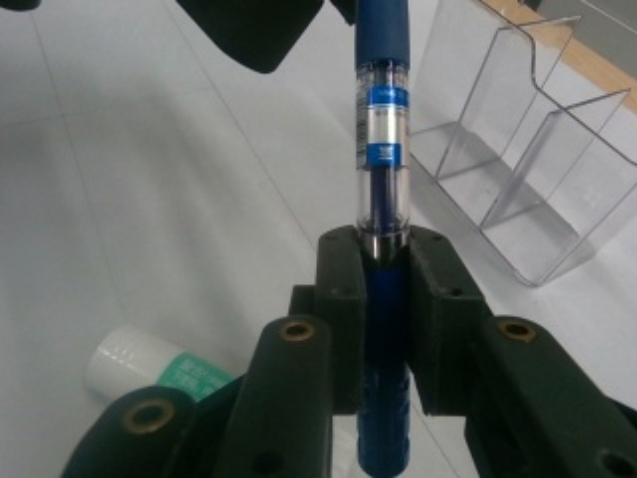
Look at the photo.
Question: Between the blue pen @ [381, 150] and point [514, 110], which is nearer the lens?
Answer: blue pen @ [381, 150]

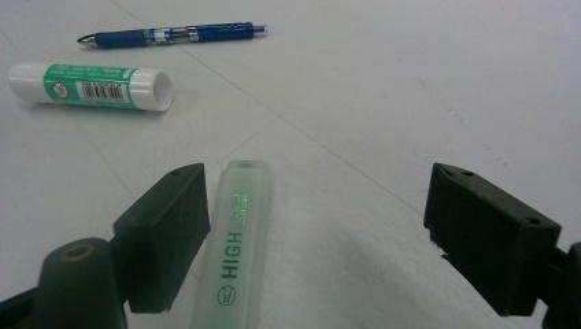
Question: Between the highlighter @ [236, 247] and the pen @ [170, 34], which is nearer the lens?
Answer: highlighter

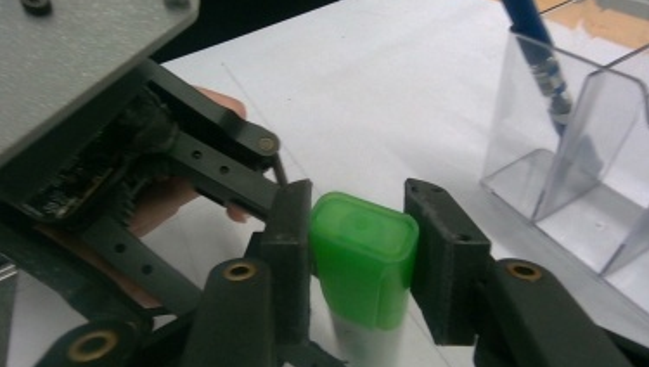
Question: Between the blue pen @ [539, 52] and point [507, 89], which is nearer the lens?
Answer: blue pen @ [539, 52]

